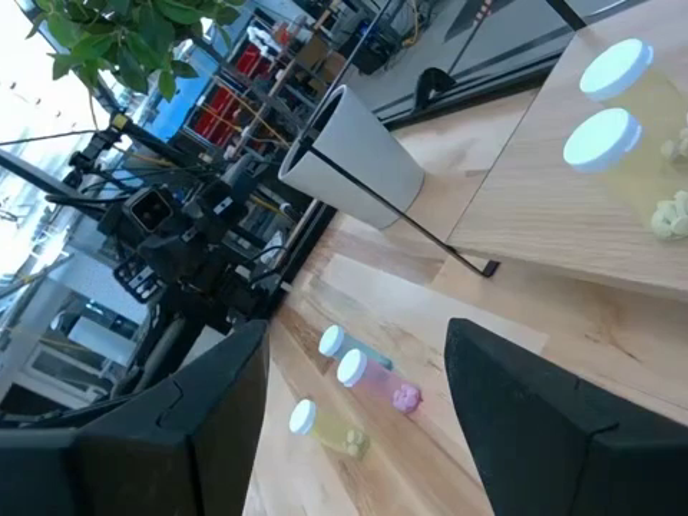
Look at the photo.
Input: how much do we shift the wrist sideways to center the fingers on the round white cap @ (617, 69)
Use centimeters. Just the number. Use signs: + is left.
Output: -11.3
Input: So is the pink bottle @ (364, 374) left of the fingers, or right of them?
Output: right
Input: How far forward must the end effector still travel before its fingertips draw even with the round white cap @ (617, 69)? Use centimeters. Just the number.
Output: 11.1
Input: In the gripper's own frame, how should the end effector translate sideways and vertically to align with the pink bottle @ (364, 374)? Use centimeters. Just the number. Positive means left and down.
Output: (-2.3, 13.7)
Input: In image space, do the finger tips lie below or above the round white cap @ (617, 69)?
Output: below
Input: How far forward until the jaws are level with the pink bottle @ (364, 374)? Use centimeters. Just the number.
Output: 18.8
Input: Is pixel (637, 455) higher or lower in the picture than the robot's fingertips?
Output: lower
